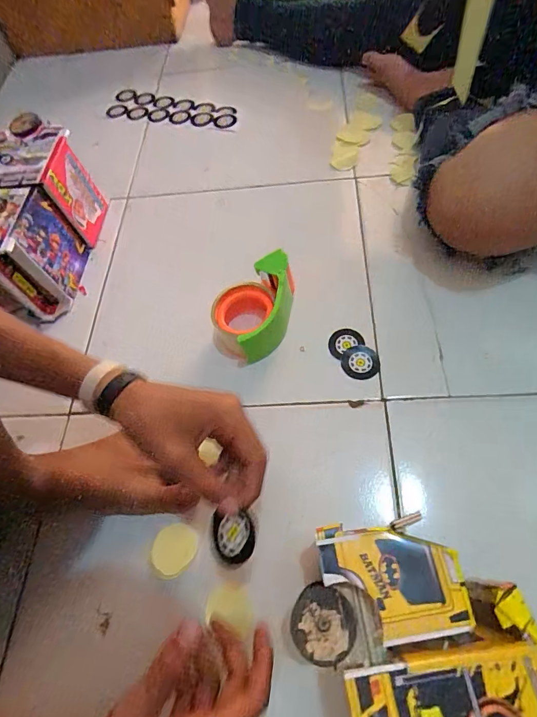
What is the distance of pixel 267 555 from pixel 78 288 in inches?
18.47

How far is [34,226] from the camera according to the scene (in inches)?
21.21

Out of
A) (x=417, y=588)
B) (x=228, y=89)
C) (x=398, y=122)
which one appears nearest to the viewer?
(x=417, y=588)

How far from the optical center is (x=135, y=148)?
903mm

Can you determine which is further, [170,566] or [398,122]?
[398,122]

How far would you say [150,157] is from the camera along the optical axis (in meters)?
0.909

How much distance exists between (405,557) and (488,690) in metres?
0.085

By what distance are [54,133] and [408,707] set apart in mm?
782

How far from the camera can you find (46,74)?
0.942 m

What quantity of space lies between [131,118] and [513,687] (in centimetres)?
104.2

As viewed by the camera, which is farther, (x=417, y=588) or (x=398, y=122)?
(x=398, y=122)

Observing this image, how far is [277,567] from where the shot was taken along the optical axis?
0.412m

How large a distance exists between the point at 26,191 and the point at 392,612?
25.50 inches

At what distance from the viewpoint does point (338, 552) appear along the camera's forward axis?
0.303 meters

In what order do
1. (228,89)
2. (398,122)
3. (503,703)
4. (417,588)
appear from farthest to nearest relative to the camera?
1. (228,89)
2. (398,122)
3. (417,588)
4. (503,703)

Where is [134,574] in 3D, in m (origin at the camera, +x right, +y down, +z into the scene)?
(-0.138, 0.225, 0.423)

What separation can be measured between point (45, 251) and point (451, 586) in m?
0.604

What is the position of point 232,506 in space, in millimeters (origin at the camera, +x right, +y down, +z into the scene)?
(-27, 116, 313)

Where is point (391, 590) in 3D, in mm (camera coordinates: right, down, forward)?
(91, 171, 289)

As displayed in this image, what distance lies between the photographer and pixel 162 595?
0.415 m

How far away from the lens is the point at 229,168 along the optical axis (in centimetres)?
84.6

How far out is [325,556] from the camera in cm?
30.4

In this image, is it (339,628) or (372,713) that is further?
(339,628)
